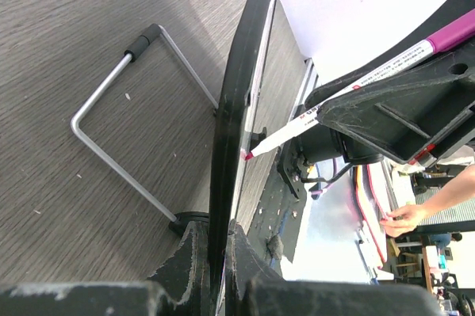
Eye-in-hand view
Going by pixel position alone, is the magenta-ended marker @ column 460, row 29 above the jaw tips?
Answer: Yes.
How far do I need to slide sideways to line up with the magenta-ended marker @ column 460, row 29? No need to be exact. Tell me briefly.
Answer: Around 6 in to the right.
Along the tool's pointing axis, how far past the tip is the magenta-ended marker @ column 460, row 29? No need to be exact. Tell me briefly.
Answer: That'd be 4 in.
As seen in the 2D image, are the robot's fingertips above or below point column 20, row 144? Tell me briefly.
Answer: The robot's fingertips appear below point column 20, row 144 in the 2D image.
